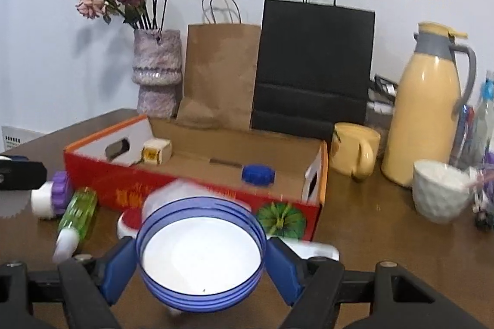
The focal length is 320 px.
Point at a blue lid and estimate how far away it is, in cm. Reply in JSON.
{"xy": [256, 175], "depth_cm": 49.3}
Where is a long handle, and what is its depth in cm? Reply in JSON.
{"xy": [455, 48], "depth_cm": 40.9}
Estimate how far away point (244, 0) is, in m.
0.747
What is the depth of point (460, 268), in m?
0.294
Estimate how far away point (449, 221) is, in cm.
39.6
